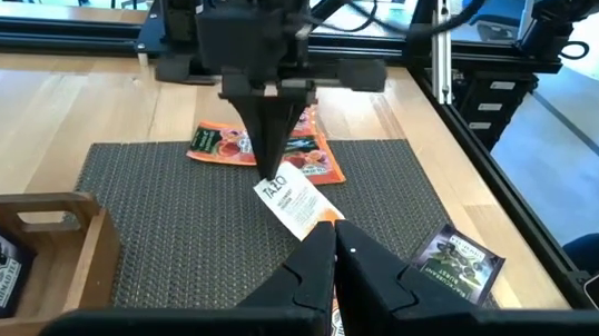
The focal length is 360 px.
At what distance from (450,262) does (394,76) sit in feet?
1.12

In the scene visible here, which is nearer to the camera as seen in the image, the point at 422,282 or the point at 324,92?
the point at 422,282

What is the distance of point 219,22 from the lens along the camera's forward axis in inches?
8.86

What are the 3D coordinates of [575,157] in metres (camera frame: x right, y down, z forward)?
(1.426, -0.055, 1.834)

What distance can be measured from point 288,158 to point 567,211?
164.8 cm

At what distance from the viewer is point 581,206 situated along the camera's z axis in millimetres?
1570

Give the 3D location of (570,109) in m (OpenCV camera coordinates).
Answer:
(1.689, -0.365, 2.214)

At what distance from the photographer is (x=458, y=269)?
31.2cm

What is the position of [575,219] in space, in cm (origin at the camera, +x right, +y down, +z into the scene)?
(117.3, 22.0, 150.5)

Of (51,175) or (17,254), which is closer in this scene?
(17,254)

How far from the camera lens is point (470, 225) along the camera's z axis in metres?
0.36

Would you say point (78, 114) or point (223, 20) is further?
point (78, 114)

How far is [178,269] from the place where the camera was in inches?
11.39

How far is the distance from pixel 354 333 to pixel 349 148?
0.35 meters

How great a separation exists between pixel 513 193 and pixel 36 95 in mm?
568

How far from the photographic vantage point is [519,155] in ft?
5.88

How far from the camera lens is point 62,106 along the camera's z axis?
1.386 ft

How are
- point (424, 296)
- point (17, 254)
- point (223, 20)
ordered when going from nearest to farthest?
point (424, 296) < point (223, 20) < point (17, 254)

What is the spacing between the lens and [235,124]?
1.426ft

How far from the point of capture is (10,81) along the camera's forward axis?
1.464 ft

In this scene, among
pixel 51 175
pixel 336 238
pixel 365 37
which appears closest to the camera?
pixel 336 238

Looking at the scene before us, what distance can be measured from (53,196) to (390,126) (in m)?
0.37

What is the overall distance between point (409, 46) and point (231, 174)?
1.225ft
